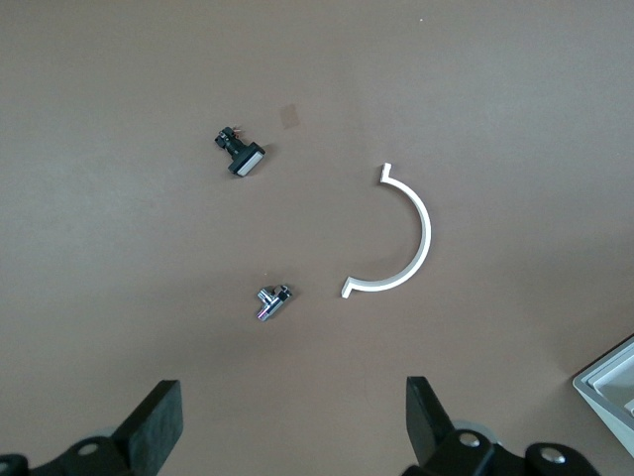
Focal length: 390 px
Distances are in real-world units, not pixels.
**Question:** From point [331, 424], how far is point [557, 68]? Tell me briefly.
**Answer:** Close to 0.598 m.

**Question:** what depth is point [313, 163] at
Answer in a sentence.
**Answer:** I'd say 0.537 m.

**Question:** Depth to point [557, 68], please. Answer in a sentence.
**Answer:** The camera is 0.506 m from point [557, 68].

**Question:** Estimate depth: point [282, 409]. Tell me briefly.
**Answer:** Approximately 0.589 m.

